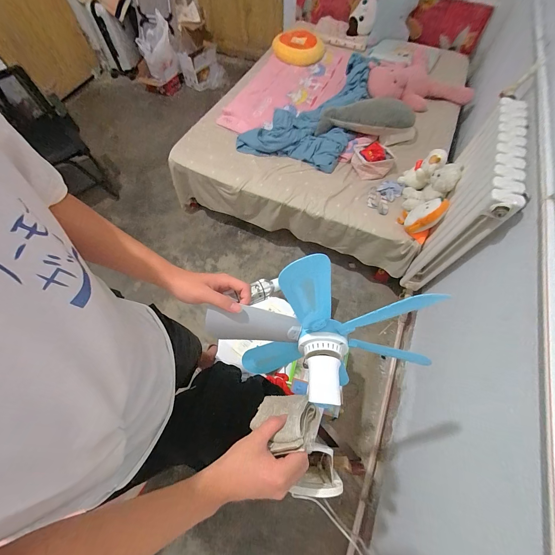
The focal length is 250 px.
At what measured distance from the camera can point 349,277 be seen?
1608 millimetres

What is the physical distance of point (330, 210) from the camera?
1.291 m

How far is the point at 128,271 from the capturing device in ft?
1.315

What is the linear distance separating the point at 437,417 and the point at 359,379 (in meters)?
0.378

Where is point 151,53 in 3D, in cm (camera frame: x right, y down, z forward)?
(-95.5, -169.7, 192.2)

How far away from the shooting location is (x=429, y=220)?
1.063 meters

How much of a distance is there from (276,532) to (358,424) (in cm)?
56.4

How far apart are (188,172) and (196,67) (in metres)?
1.415

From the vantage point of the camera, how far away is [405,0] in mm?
1535

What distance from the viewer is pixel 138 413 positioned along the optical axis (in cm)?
41.1

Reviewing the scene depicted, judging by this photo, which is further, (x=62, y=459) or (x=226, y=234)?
(x=226, y=234)

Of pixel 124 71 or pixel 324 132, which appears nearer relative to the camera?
pixel 324 132

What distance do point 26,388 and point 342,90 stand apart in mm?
1992

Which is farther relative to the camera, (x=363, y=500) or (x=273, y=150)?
(x=273, y=150)

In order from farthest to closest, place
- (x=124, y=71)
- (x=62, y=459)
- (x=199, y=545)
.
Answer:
(x=124, y=71), (x=199, y=545), (x=62, y=459)

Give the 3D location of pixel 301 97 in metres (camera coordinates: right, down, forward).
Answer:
(0.158, -1.171, 1.649)

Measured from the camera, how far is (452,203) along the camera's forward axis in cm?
100.2

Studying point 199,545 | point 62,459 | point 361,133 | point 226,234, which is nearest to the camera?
point 62,459

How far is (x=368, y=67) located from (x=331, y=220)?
1000 mm

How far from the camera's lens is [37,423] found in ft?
0.779

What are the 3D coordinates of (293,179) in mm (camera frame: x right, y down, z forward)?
(88, -532, 1373)

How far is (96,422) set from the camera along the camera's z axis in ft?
1.026

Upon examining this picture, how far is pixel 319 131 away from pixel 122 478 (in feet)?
5.366
